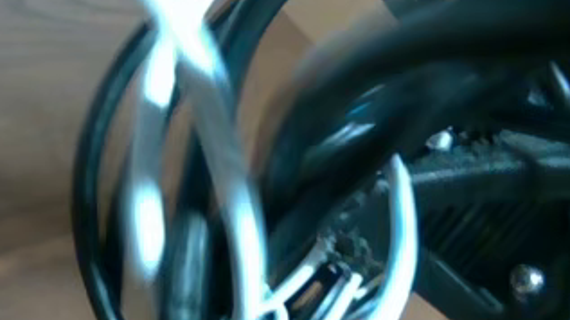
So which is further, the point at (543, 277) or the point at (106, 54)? The point at (106, 54), it's more distant.
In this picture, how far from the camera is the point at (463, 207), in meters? Estimated at 0.140 m.
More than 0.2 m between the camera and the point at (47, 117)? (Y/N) Y
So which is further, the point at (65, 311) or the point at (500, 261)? That would be the point at (65, 311).
